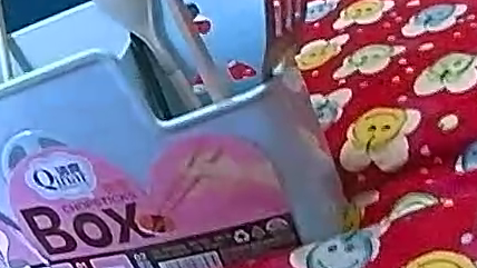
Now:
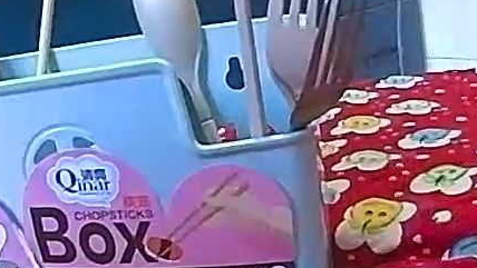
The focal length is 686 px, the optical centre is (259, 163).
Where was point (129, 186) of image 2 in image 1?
[105, 174]
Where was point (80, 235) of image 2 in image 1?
[74, 225]
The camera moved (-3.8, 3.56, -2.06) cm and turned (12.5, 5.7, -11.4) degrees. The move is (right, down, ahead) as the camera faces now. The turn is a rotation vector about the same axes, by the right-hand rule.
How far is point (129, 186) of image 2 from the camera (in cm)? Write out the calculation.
In image 1: (105, 174)
Lens distortion: small
With the camera's turn undone = (105, 174) rotated by (-12.5, -5.7, 11.4) degrees = (13, 288)
Parallax in x = 13 − 129 = -116 px
Pixels from centre = 13 − 259 = -246 px
Depth = (focal length × move right − pixels from centre × move ahead) ÷ parallax = (686 × (-3.8) − (-246) × (-2.06)) ÷ (-116) = (-2606.8 − 506.76) ÷ (-116) = -3113.56 ÷ (-116) = 26.8 cm
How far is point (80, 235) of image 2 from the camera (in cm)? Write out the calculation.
In image 1: (74, 225)
Lens distortion: too large to triangulate
Depth by eye ≈ 27.7 cm
